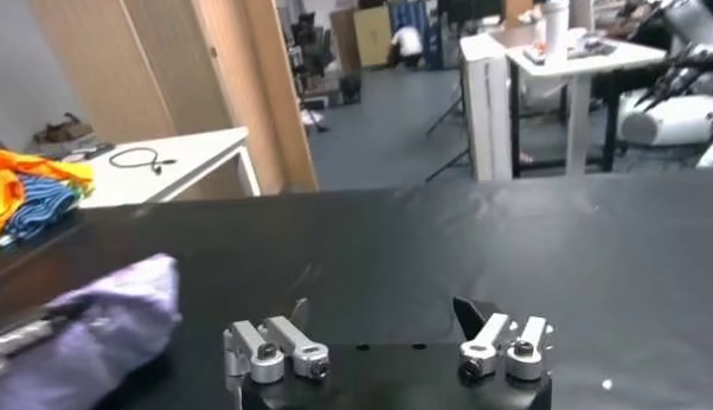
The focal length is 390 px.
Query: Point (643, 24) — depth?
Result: About 2.05 metres
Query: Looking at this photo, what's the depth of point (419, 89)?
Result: About 5.09 metres
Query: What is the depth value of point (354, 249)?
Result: About 0.53 metres
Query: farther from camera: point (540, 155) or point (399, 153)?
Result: Point (399, 153)
